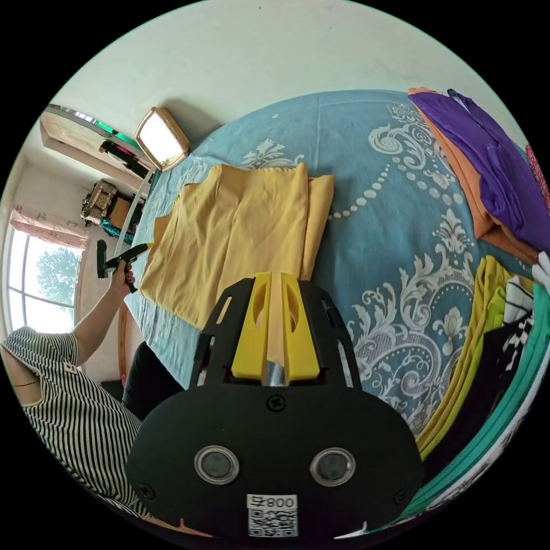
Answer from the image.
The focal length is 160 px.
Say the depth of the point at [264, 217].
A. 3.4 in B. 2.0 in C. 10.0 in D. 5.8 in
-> C.
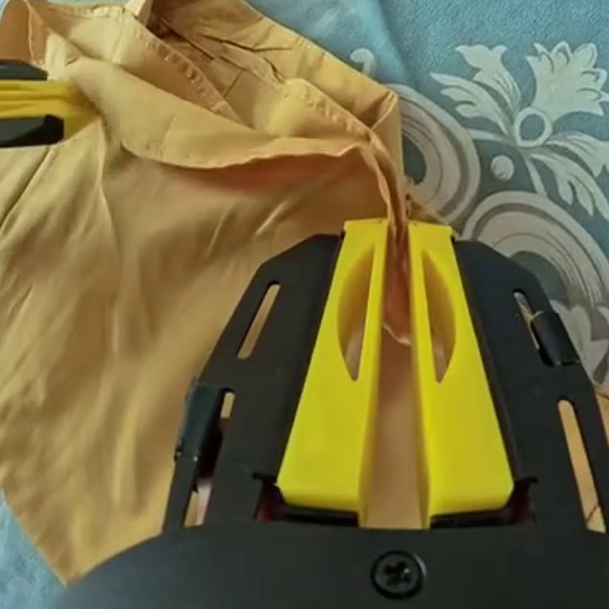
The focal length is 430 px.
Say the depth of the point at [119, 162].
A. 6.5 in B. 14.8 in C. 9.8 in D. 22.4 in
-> C.
